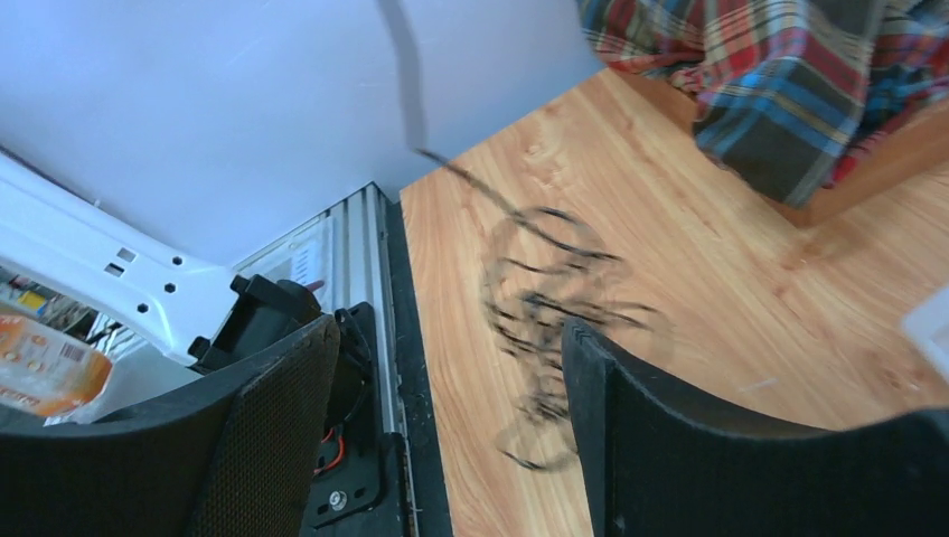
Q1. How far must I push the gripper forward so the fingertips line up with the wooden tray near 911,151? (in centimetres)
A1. 16.0 centimetres

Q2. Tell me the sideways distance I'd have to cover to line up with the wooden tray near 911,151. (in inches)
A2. 10.8 inches to the right

